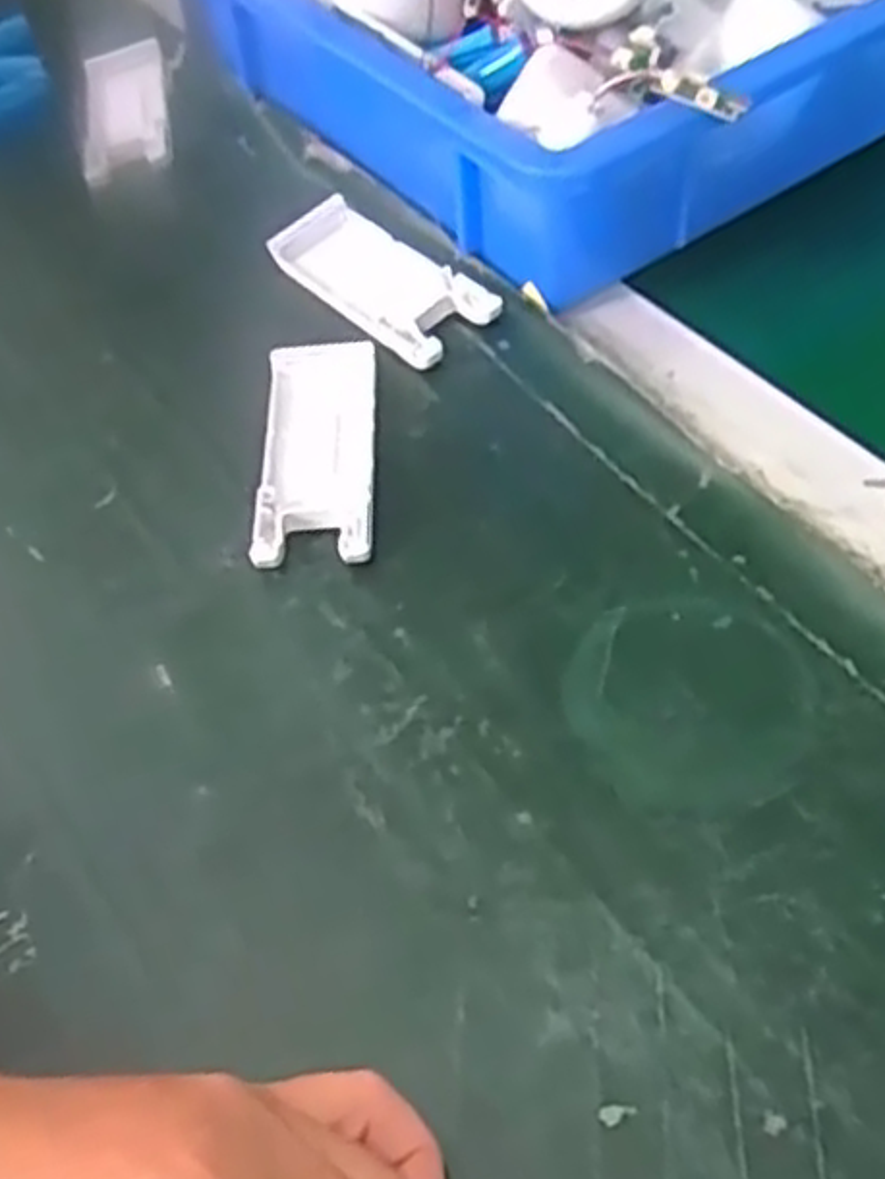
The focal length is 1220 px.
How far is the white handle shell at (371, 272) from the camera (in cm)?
48.7
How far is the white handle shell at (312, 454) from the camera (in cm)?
43.8
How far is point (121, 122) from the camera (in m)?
0.589
